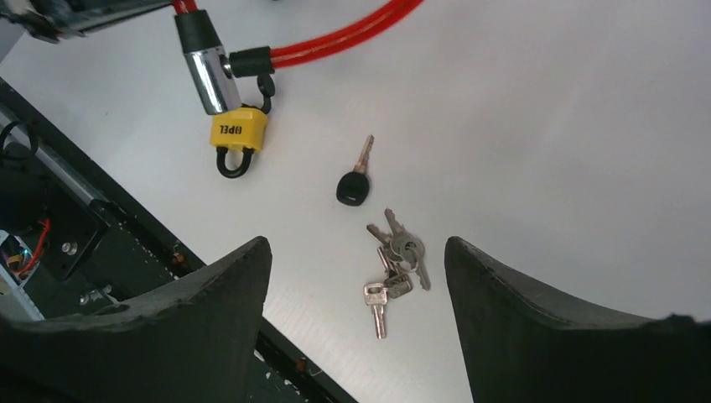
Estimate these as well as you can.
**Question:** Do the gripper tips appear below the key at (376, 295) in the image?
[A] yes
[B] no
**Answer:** [B] no

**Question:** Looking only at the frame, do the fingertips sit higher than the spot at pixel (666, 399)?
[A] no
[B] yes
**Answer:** [B] yes

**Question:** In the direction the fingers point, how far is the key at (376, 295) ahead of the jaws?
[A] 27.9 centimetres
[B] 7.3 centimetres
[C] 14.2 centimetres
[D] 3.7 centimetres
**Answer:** [D] 3.7 centimetres

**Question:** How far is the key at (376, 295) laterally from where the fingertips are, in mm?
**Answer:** 15 millimetres right

